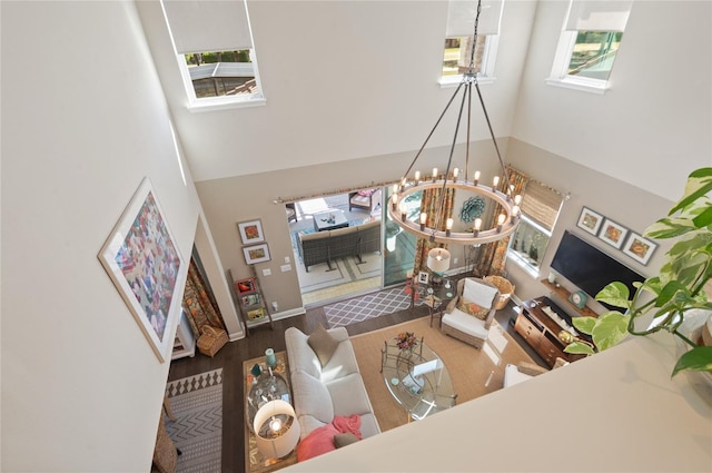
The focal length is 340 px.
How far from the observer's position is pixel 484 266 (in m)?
6.59

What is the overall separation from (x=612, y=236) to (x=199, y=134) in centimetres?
530

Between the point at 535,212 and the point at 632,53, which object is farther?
the point at 535,212

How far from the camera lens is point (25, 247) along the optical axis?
1.33 m

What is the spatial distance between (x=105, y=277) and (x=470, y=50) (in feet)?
16.6

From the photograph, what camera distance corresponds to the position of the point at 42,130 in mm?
1575

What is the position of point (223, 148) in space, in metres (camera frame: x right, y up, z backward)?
(-1.71, 1.13, -4.41)

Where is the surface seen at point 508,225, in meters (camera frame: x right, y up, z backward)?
(1.23, 0.09, -2.76)

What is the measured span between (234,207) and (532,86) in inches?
182

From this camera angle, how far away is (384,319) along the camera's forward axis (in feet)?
19.7

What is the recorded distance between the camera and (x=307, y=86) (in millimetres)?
4316

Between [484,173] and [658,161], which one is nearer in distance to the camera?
[658,161]

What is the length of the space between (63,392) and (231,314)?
4.12m

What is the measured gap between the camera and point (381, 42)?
4.32m

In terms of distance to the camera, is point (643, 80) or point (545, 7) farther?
point (545, 7)

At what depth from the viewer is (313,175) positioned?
4.95 m

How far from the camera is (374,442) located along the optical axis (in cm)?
66

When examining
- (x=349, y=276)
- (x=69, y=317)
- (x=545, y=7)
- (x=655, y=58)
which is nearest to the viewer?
(x=69, y=317)

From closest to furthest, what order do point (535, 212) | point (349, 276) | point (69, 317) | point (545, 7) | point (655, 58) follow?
point (69, 317) < point (655, 58) < point (545, 7) < point (535, 212) < point (349, 276)

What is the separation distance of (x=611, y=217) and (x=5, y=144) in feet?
17.8

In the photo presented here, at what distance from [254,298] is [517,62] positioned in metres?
5.39

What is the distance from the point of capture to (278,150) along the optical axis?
4621mm

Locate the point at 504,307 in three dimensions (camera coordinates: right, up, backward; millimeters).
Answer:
(2641, -1266, -6109)
